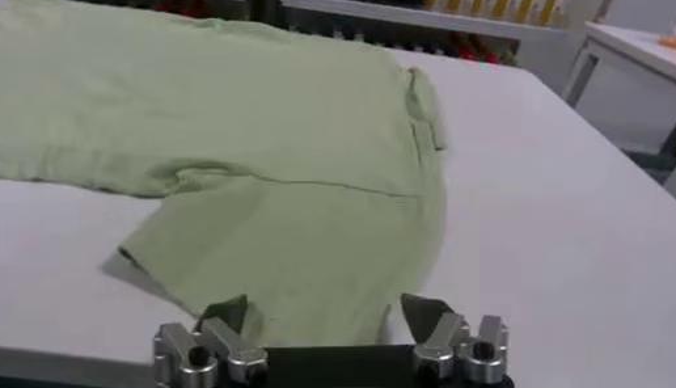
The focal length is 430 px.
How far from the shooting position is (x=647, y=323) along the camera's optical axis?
0.997 feet

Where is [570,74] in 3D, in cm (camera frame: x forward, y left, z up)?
(129.2, -67.5, 34.7)

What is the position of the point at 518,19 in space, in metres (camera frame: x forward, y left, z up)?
(1.351, -0.546, 0.530)

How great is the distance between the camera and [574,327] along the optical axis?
11.35 inches

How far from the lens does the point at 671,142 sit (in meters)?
2.362

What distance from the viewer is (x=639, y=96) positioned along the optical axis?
2.246 meters

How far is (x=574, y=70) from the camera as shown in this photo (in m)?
1.279

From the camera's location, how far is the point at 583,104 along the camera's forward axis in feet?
7.392

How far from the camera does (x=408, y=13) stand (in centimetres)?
129.4

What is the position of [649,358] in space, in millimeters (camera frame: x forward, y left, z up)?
(278, -198, -105)

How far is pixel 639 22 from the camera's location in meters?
1.971

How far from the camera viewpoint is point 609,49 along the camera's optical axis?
1152 millimetres
